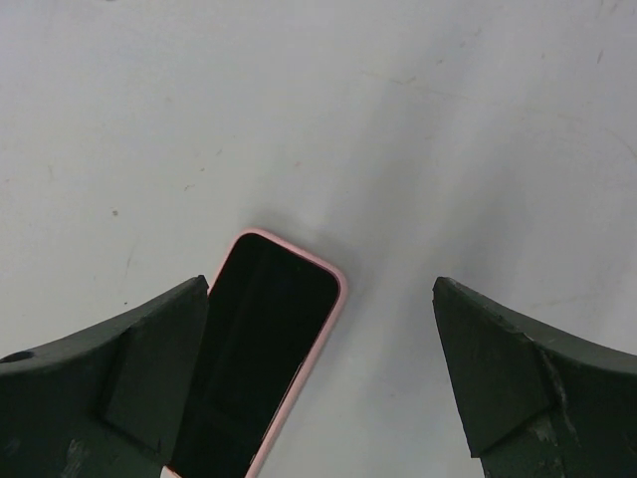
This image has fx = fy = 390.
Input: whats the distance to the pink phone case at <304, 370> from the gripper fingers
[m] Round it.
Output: 0.09 metres
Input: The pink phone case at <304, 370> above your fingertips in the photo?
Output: no
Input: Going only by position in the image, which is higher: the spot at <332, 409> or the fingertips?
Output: the fingertips
